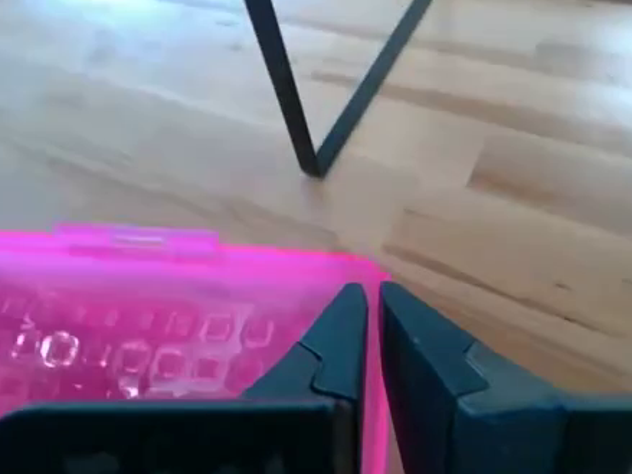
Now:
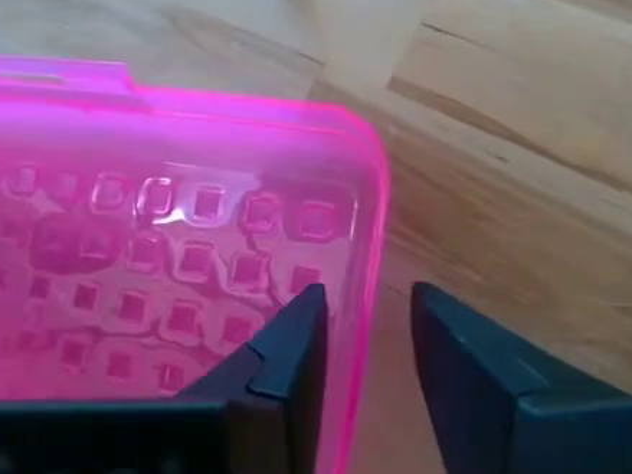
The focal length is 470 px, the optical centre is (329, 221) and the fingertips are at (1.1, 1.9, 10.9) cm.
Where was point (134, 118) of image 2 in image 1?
[210, 269]
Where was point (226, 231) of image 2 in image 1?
[268, 350]
